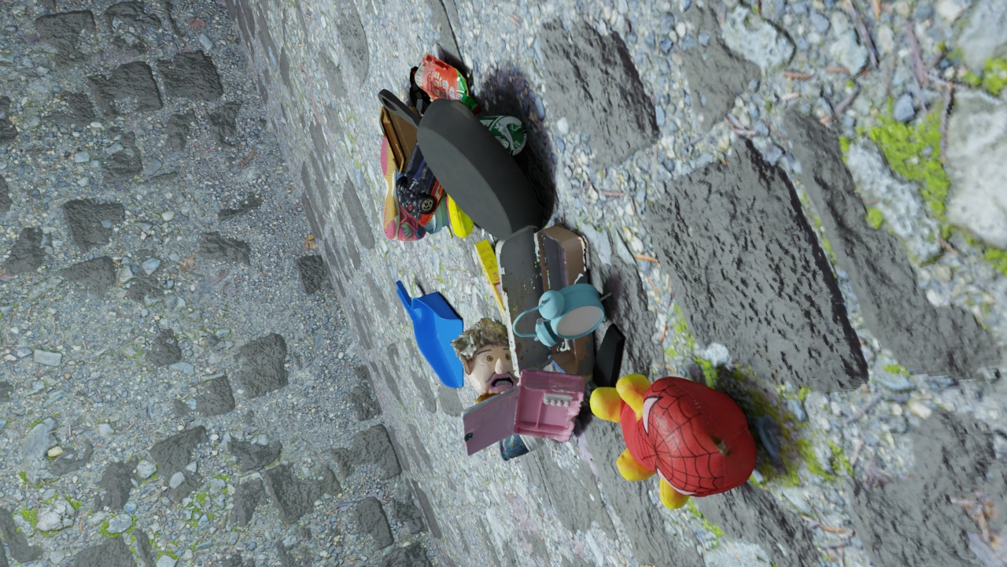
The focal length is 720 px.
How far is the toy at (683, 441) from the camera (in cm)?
76.2
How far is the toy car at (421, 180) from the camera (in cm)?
117.4
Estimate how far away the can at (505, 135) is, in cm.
96.7
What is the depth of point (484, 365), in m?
1.143
